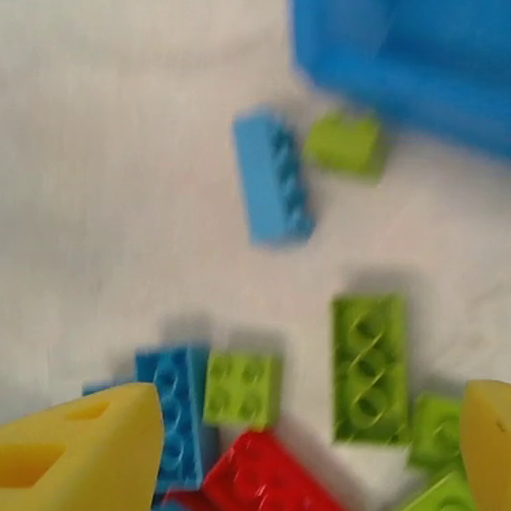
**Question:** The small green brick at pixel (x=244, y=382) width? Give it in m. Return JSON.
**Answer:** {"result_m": 0.034}

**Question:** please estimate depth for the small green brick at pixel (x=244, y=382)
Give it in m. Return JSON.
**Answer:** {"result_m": 0.246}

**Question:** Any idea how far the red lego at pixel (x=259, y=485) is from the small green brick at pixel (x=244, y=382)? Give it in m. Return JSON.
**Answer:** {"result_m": 0.044}

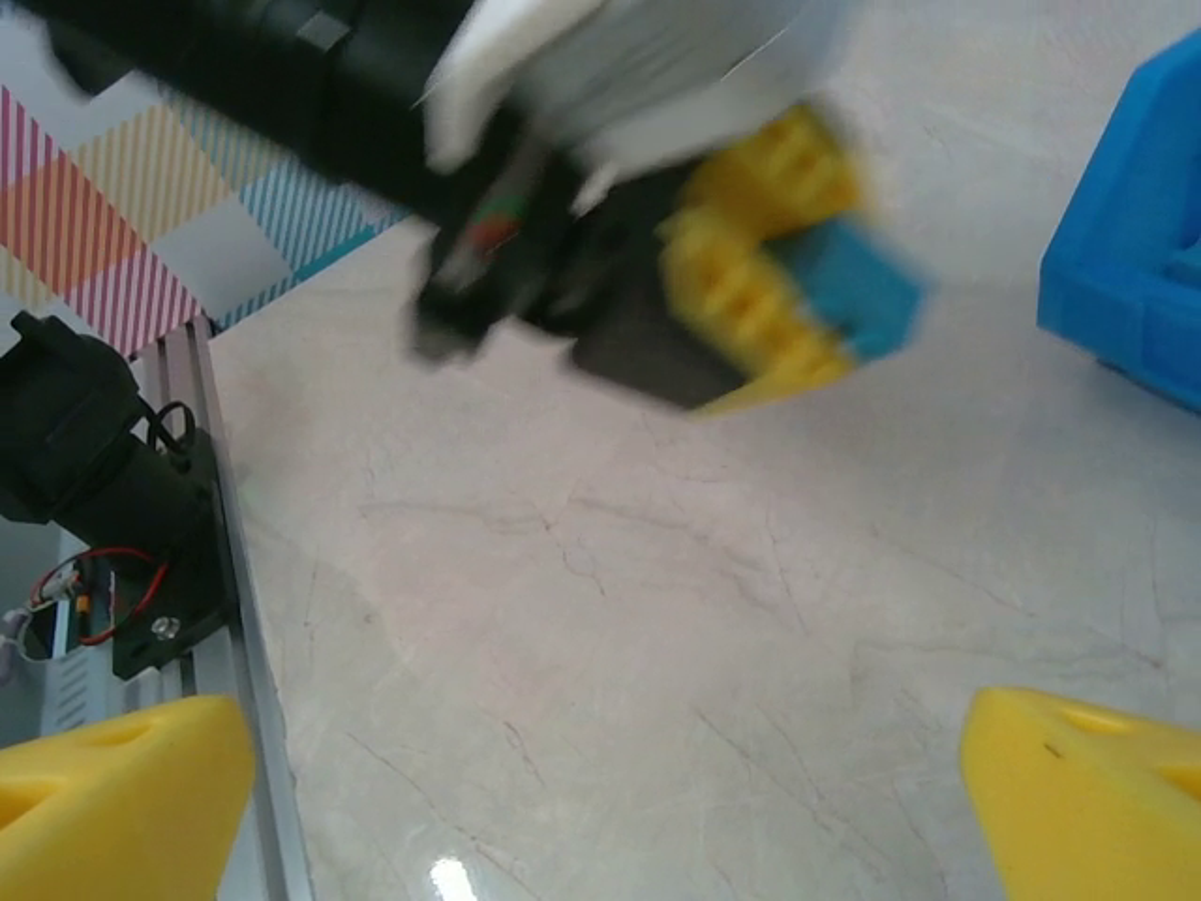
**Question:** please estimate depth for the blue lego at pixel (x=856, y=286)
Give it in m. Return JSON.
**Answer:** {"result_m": 0.170}

